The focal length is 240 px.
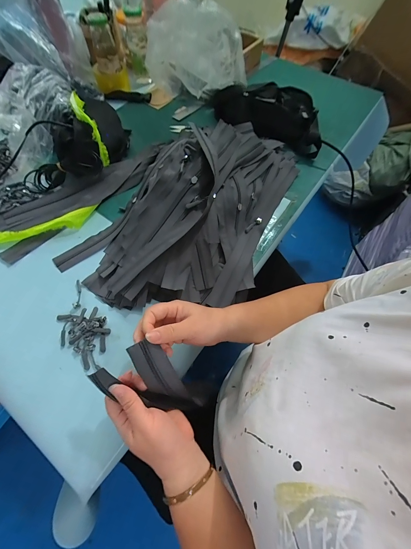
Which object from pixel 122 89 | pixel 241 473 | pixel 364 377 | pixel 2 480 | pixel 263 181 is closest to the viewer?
pixel 364 377

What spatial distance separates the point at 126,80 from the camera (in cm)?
68.5

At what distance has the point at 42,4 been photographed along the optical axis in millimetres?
556

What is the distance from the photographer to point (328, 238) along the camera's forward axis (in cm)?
140.4

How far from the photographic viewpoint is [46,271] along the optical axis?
0.44 metres

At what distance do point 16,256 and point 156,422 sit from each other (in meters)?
0.41

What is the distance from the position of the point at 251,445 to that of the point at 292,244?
126.6cm

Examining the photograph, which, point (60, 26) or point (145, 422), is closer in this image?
point (145, 422)

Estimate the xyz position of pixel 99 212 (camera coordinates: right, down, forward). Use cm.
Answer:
(-23.0, -13.3, 50.8)

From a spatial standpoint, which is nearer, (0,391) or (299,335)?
(299,335)

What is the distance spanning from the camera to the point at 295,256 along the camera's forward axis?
1342 millimetres

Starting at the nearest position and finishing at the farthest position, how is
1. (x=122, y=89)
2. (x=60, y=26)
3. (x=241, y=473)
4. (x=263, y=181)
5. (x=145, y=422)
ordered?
(x=241, y=473)
(x=145, y=422)
(x=263, y=181)
(x=60, y=26)
(x=122, y=89)

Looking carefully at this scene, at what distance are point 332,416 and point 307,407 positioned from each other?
0.02m

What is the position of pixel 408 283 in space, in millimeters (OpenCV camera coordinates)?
(204, 9, 237)

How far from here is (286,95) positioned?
0.61 m

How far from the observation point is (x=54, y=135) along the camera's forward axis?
51.8 cm

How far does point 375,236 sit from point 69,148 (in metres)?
1.33

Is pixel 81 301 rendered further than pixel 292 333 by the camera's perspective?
Yes

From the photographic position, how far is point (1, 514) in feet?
2.71

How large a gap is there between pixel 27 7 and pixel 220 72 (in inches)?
18.05

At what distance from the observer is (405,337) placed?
0.20 meters

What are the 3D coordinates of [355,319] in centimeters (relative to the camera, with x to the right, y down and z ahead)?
(15.2, 4.5, 23.9)

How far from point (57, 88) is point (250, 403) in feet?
2.47
